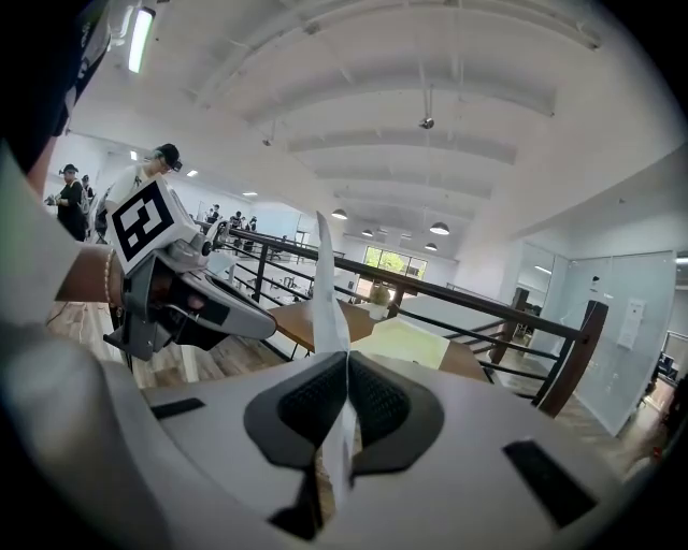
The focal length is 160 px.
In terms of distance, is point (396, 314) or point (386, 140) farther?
point (386, 140)

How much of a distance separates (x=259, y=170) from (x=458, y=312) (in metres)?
5.78

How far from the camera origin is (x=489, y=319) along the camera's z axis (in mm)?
1950

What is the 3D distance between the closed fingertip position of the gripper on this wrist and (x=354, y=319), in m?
0.79

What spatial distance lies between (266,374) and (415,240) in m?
6.27

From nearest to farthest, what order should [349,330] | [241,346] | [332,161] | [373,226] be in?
[349,330] → [241,346] → [332,161] → [373,226]

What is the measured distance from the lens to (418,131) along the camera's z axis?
2.40 m

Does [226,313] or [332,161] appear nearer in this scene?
[226,313]

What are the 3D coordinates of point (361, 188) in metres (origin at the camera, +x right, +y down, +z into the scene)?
(0.483, -2.785, 4.920)

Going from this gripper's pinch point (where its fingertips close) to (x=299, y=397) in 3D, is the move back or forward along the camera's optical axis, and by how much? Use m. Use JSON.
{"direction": "back", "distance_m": 0.043}

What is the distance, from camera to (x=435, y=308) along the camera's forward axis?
2.33 meters

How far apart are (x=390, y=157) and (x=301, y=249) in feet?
11.66

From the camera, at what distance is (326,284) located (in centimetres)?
12.2

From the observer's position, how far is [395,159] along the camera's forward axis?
3.37 metres

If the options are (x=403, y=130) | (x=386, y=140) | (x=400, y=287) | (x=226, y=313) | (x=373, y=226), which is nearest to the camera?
(x=226, y=313)

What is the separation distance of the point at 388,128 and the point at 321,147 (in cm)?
178.1

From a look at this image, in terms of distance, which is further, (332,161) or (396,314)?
(332,161)

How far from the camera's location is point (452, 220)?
188.90 inches

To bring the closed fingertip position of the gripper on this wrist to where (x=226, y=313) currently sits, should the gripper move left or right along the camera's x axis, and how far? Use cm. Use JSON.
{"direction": "left", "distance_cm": 10.0}

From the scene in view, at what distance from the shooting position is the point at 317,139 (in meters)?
3.22

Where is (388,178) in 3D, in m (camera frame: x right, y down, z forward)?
(1.175, -2.690, 4.136)

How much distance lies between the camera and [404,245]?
570.9 centimetres

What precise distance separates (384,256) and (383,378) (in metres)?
5.86

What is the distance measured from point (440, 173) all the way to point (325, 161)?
121.57 inches

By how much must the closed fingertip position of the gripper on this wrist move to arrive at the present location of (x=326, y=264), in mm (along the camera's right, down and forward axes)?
(-8, -60, 15)

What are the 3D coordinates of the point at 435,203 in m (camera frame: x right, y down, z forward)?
(2.729, -2.173, 4.415)

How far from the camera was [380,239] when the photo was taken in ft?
19.07
